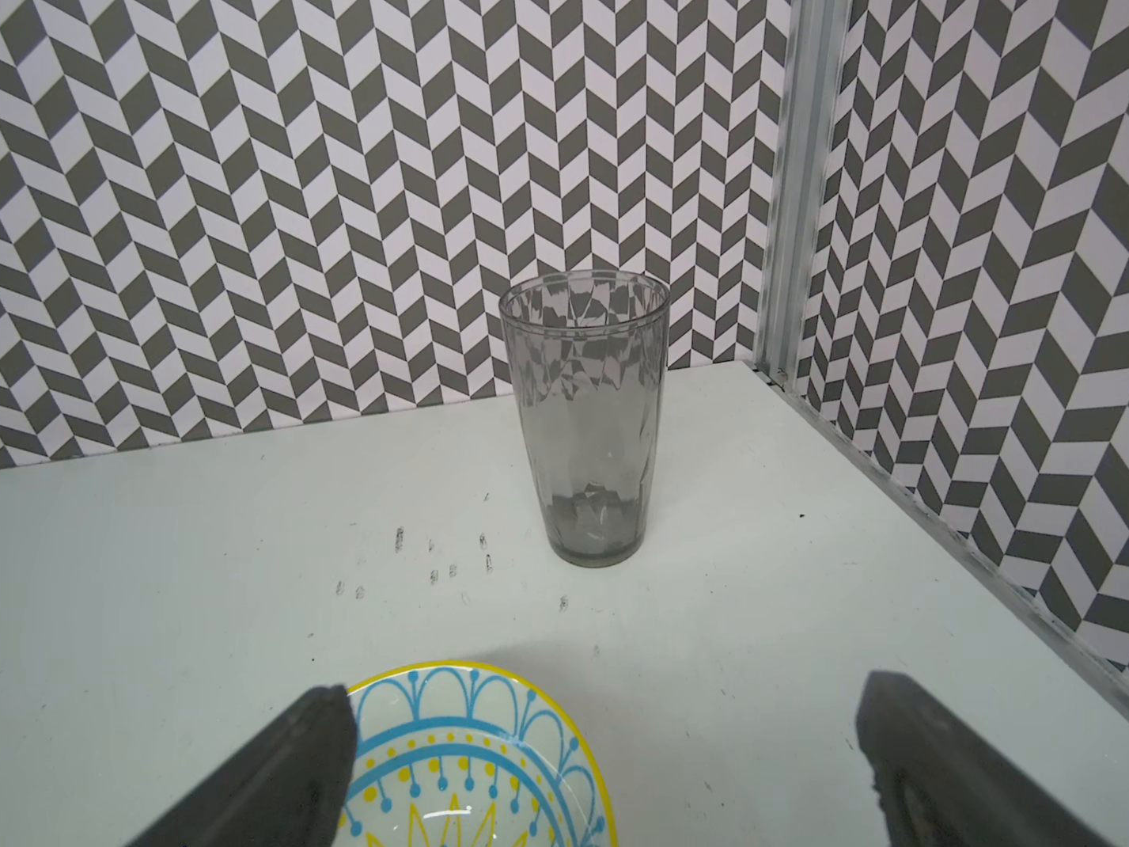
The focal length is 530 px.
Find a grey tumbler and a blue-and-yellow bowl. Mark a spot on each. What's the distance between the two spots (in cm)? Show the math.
Grey tumbler: at (583, 425), depth ≈ 24.9 cm
Blue-and-yellow bowl: at (471, 753), depth ≈ 18.9 cm
Offset in the image plane ≈ 11.4 cm
Depth offset = 24.9 - 18.9 = 6.0 cm
Straight-line distance = √(offset in the image plane² + depth offset²) = √(11.4² + 6.0²) = 12.9 cm
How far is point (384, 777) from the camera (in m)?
0.18
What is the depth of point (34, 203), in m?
0.38
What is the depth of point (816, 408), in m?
0.50
